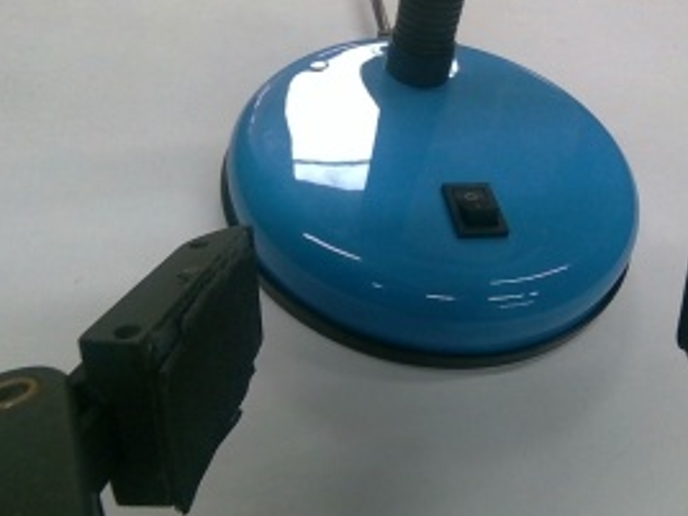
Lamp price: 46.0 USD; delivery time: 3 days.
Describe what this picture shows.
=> A glossy blue round lamp base with a black switch and a dark flexible neck sits on a white surface, with black gripper fingers at the edges of the view.
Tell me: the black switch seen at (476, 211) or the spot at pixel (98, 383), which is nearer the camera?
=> The spot at pixel (98, 383).
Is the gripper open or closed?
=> The gripper is open.
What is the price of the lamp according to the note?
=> The lamp's price is 46.0 USD.
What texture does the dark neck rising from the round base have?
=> Ribbed, with rings around it
